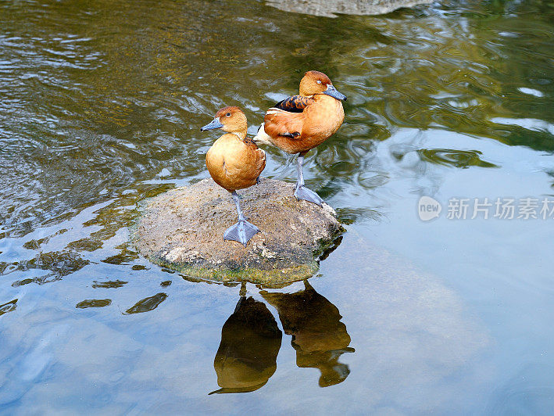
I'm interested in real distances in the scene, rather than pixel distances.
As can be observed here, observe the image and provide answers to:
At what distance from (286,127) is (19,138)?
11.5ft

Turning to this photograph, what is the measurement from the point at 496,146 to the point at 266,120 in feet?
10.0

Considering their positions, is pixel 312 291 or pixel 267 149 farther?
pixel 267 149

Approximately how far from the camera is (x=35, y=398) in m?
3.43

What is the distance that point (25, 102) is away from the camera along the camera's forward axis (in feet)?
23.2

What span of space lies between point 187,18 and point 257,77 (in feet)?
7.90

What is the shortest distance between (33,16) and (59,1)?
2.56 ft

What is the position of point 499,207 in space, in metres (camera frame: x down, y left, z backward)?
(0.00, -2.09, -5.36)

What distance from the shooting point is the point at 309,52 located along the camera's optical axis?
8303 mm

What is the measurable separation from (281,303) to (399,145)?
3005 millimetres

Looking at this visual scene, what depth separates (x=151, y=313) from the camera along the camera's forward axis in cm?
402

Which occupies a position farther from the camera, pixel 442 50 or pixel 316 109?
pixel 442 50

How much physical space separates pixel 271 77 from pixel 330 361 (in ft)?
16.0

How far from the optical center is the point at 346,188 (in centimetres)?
581

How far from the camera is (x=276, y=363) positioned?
367cm

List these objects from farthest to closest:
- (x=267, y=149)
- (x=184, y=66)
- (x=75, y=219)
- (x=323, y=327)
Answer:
(x=184, y=66) → (x=267, y=149) → (x=75, y=219) → (x=323, y=327)

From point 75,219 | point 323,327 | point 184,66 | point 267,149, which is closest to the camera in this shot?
point 323,327

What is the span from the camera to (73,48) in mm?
8346

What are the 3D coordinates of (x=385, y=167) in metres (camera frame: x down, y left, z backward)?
(-0.43, -1.16, -6.12)

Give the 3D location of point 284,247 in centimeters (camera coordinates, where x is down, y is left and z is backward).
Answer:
(31, -6, -445)

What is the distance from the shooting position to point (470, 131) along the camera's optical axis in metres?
6.63

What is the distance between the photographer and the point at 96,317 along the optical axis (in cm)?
400
